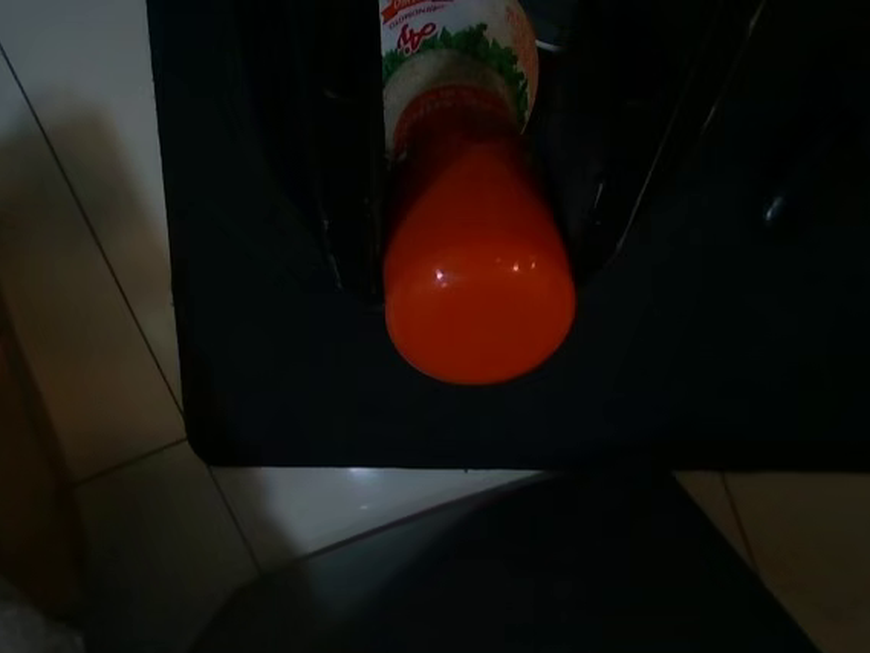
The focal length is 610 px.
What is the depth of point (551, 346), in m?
0.081
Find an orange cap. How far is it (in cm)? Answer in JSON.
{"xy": [476, 268], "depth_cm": 6.9}
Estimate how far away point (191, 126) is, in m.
0.678
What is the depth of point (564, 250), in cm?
7.4
